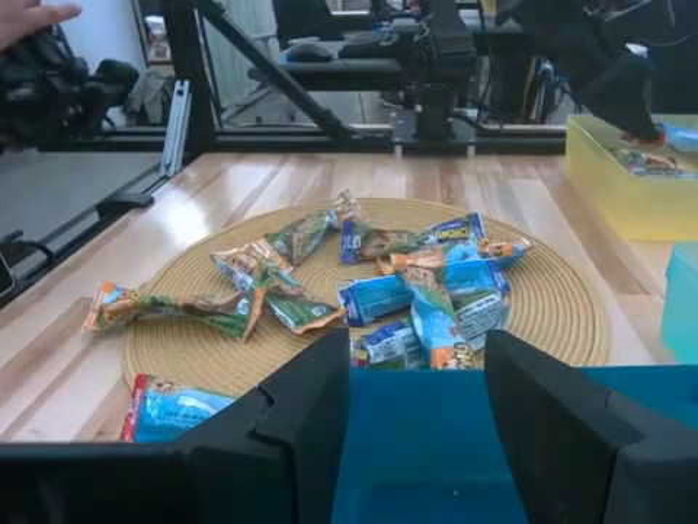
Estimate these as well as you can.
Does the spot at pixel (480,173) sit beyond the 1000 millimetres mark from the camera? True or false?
false
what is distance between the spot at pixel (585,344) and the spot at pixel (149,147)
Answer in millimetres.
690
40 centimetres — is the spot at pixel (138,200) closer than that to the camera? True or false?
false
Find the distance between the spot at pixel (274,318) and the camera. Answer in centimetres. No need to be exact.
36
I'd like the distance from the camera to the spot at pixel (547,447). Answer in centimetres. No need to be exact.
7
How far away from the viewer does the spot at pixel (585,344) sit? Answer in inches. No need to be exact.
12
